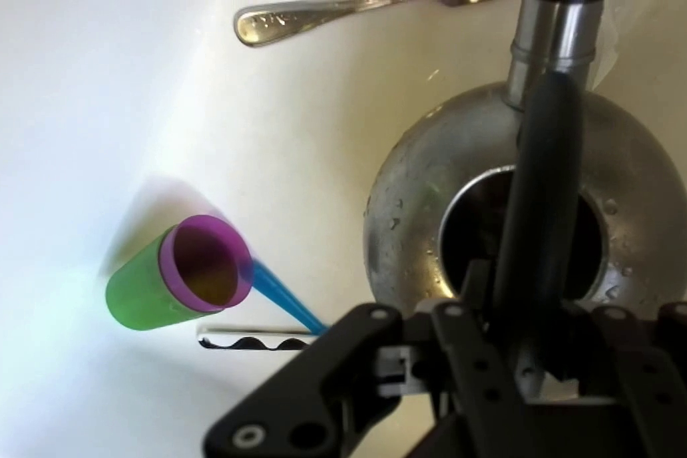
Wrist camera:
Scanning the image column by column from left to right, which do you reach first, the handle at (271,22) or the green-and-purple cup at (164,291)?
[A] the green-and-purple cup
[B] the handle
A
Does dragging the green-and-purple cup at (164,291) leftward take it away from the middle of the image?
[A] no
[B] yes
B
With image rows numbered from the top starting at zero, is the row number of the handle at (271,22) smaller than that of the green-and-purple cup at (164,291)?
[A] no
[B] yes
B
